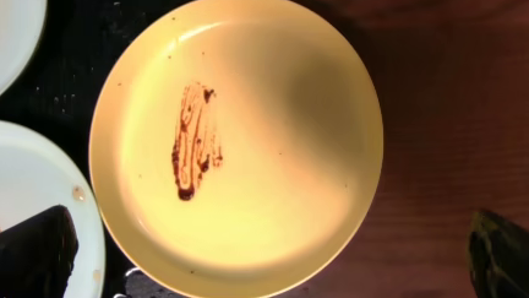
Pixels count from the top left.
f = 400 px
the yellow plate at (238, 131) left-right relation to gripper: left
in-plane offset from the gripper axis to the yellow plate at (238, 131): 0.019 meters left, then 0.057 meters down
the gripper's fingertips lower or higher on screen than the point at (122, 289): higher
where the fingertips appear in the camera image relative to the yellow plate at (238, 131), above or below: below
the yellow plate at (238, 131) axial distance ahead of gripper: 0.155 meters
